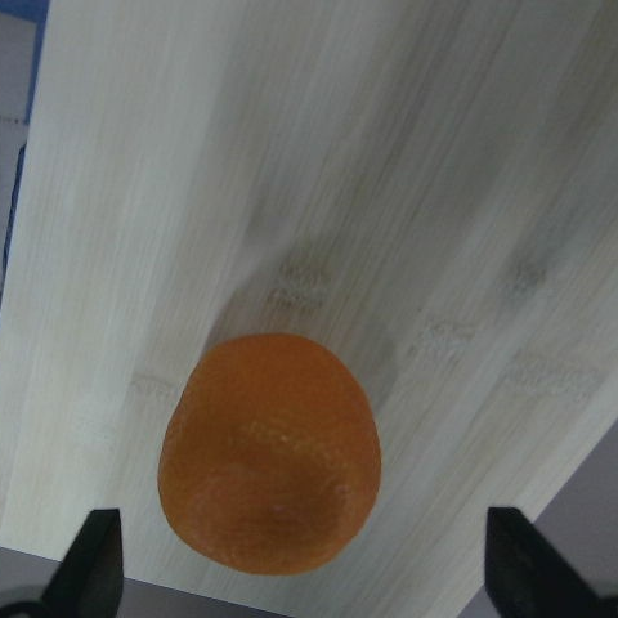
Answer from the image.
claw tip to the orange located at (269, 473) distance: 16 mm
